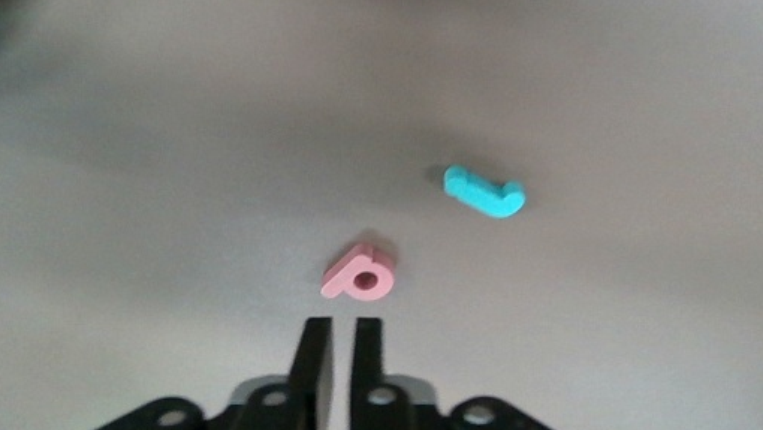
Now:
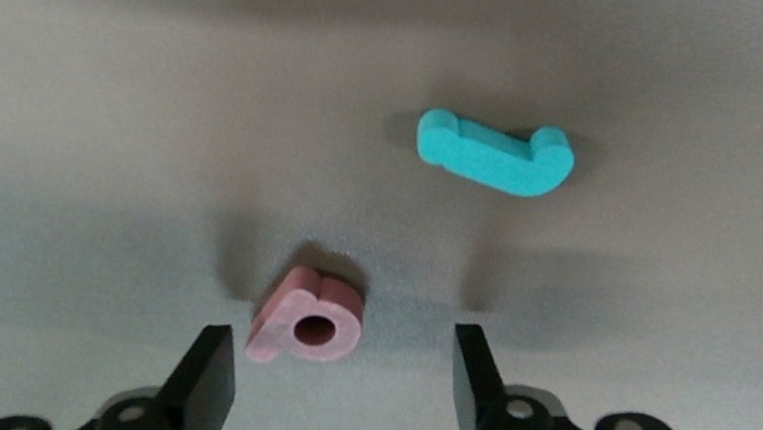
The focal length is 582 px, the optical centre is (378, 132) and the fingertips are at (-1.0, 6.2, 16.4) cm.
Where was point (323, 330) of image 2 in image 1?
[371, 280]
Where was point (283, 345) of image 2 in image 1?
[345, 288]
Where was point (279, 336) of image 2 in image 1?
[343, 282]
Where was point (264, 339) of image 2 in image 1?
[334, 283]
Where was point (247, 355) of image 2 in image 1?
[321, 293]
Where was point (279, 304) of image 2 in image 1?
[347, 264]
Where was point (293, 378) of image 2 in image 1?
[348, 308]
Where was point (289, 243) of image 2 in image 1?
[357, 228]
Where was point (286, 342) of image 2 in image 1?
[347, 286]
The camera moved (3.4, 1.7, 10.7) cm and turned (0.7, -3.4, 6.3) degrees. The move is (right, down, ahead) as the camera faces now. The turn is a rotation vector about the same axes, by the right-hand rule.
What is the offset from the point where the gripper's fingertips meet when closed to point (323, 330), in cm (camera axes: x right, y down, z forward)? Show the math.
Match in image 1: (371, 280)
Lens distortion: small
With the camera's turn undone = (371, 280) rotated by (-0.7, 3.4, -6.3) degrees = (422, 286)
Parallax in x = 422 − 323 = 99 px
Pixels from centre = 422 − 378 = 44 px
Depth = (focal length × move right − pixels from centre × move ahead) / parallax = (582 × 3.4 − 44 × 10.7) / 99 = (1978.8 − 470.8) / 99 = 1508 / 99 = 15.2 cm
Right of the camera = (x − centre x) × depth / focal length = (323 − 378) × 15.2 / 582 = -1.4 cm
Down from the camera = (y − centre y) × depth / focal length = (330 − 132) × 15.2 / 582 = 5.2 cm
Offset = (right, down, depth) − fingertips = (-1.4, 5.2, 15.2) − (-1.0, 6.2, 16.4) = (-0.4, -1.0, -1.2) cm
Between the fingers? maybe
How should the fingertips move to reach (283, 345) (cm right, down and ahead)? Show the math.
Match in image 1: (345, 288)
Lens distortion: small
With the camera's turn undone = (345, 288) rotated by (-0.7, 3.4, -6.3) degrees = (397, 296)
Parallax in x = 397 − 283 = 114 px
Pixels from centre = 397 − 378 = 19 px
Depth = (focal length × move right − pixels from centre × move ahead) / parallax = (582 × 3.4 − 19 × 10.7) / 114 = (1978.8 − 203.3) / 114 = 1775.5 / 114 = 15.6 cm
Right of the camera = (x − centre x) × depth / focal length = (283 − 378) × 15.6 / 582 = -2.5 cm
Down from the camera = (y − centre y) × depth / focal length = (345 − 132) × 15.6 / 582 = 5.7 cm
Offset = (right, down, depth) − fingertips = (-2.5, 5.7, 15.6) − (-1.0, 6.2, 16.4) = (-1.5, -0.5, -0.8) cm
Between the fingers? yes
